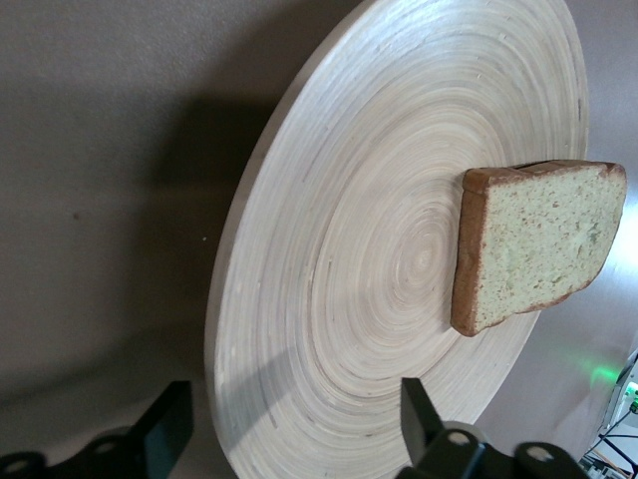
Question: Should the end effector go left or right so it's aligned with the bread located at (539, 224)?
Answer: right

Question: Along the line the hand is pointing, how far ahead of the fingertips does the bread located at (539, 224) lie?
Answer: 100 millimeters

